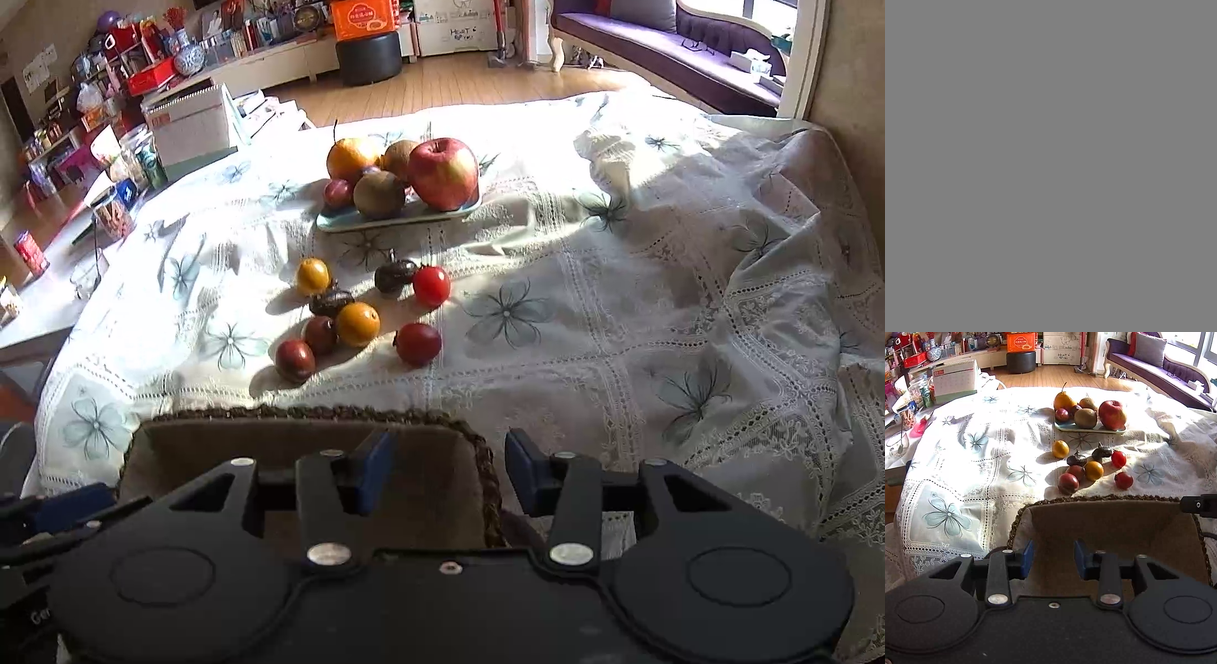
Operator: Depth check: which is nearer the camera, the calendar at <954, 380> or the woven basket at <1104, 499>?
Robot: the woven basket
Operator: Can you tell how far the spot at pixel <1057, 563> is from the camera? [inches]
Robot: approx. 10.7 inches
Operator: Estimate the camera's range to the tray at <1088, 430>. [inches]
Robot: approx. 17.6 inches
Operator: I'd like the distance from the camera to the spot at pixel <1116, 402>. [inches]
Robot: approx. 16.9 inches
Operator: Work out how far the spot at pixel <1076, 386> is from the camera's viewpoint. [inches]
Robot: approx. 71.8 inches
Operator: Which is nearer to the camera, would you say: the spot at pixel <944, 586> or the spot at pixel <1066, 362>?
Robot: the spot at pixel <944, 586>
Operator: I'm trying to tell which is farther from the camera, the spot at pixel <1110, 398> or the spot at pixel <1089, 494>.
Robot: the spot at pixel <1110, 398>
Operator: How much distance lies between the woven basket at <1104, 499> and the tray at <1088, 430>, point to point? [inches]
Robot: approx. 11.2 inches
